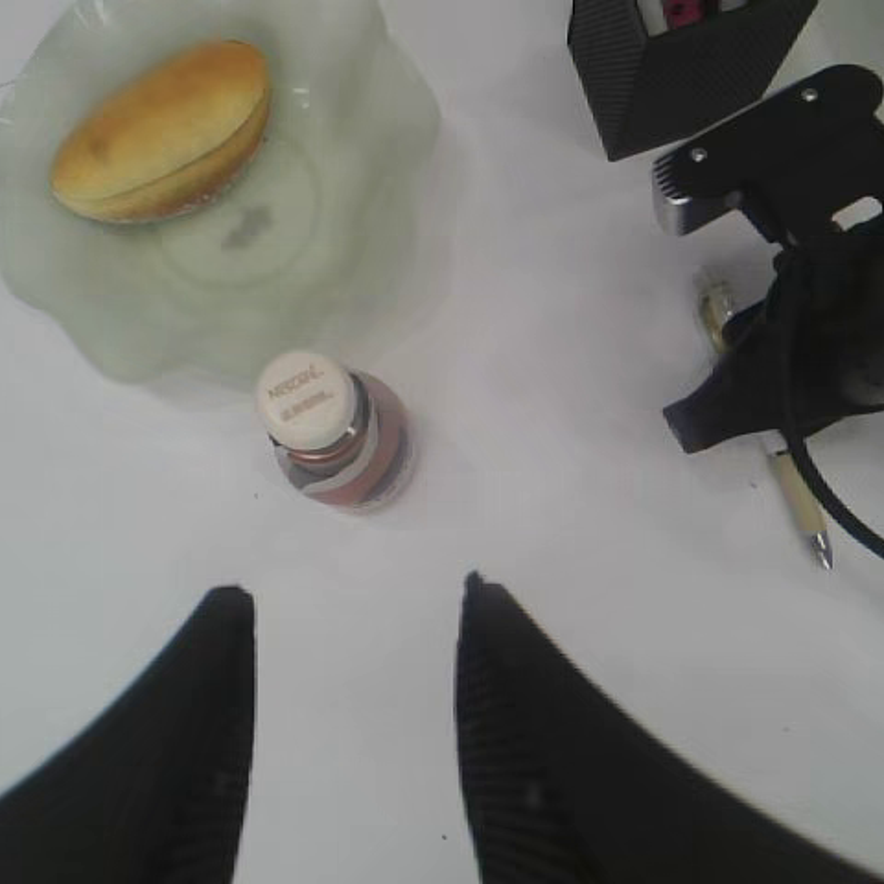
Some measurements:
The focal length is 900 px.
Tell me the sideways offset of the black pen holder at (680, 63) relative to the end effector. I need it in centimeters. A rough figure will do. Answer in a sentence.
Taken left-right from the claw, the black pen holder at (680, 63) is located 14 cm right.
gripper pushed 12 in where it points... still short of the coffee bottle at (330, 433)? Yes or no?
no
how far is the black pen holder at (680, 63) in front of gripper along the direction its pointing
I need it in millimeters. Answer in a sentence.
In the pointing direction, the distance still to close between the jaws and the black pen holder at (680, 63) is 300 mm.
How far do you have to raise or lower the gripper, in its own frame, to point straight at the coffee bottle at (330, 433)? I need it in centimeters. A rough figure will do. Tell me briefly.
The gripper should go 4 cm down.
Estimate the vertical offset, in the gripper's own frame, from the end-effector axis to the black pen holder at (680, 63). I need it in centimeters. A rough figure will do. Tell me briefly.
Move the gripper 7 cm up.
